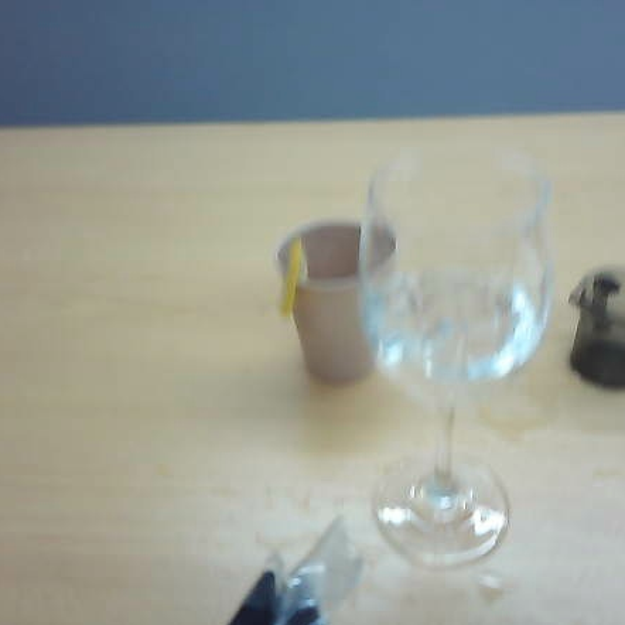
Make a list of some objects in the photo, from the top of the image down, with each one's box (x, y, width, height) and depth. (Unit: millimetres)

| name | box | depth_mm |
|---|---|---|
| clear wine glass | [361, 148, 192, 419] | 237 |
| beige cup | [277, 219, 98, 164] | 411 |

